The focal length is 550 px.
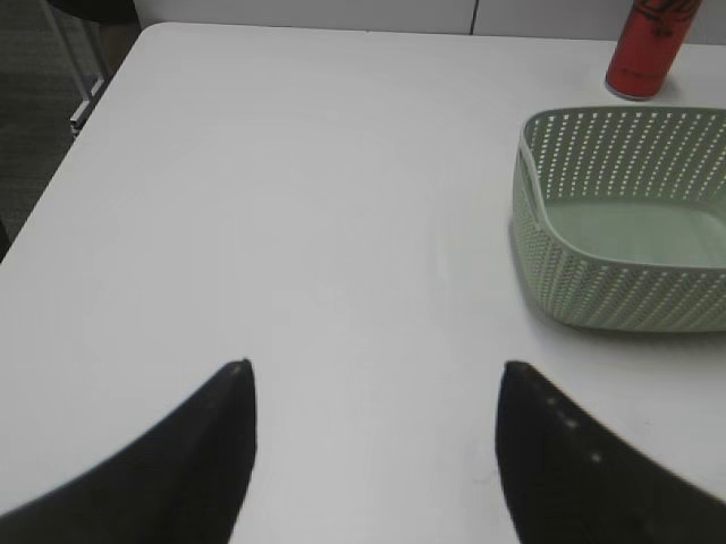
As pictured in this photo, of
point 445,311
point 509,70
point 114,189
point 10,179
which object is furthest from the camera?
point 10,179

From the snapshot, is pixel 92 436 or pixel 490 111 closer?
pixel 92 436

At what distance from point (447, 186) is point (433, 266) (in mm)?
100

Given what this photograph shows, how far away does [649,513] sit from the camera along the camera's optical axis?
0.219 feet

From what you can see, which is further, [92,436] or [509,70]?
[509,70]

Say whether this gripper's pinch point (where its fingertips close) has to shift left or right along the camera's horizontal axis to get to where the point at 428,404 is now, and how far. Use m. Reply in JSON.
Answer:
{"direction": "right", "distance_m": 0.039}

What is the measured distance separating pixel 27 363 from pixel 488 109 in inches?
18.74

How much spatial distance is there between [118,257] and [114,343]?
0.282ft

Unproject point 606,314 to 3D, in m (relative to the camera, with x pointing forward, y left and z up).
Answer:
(0.371, -0.159, -0.039)

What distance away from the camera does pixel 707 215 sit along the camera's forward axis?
19.16 inches

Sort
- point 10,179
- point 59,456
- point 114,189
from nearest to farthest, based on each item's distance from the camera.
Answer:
point 59,456 < point 114,189 < point 10,179

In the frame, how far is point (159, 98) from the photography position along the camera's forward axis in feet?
2.02

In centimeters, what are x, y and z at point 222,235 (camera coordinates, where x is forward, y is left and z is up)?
(47.5, 12.2, 1.8)

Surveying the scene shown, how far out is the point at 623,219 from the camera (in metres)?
0.48

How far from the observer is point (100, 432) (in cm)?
35.9

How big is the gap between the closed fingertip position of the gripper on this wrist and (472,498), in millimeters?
243

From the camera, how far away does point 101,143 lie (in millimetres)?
562

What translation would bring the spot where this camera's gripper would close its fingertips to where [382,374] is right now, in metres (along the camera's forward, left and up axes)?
(0.262, -0.009, -0.049)

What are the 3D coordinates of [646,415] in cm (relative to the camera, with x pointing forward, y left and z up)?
(36.2, -18.0, -10.3)

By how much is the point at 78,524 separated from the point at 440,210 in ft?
1.45

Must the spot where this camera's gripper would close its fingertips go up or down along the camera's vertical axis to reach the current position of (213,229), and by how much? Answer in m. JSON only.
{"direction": "up", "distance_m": 0.056}

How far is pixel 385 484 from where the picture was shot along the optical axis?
334mm

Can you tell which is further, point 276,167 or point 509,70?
point 509,70

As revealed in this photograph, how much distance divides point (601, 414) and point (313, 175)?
315mm

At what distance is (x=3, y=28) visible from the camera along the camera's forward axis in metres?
2.18

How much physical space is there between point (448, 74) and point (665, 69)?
0.23 metres

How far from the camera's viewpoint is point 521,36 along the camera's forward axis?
0.72 m
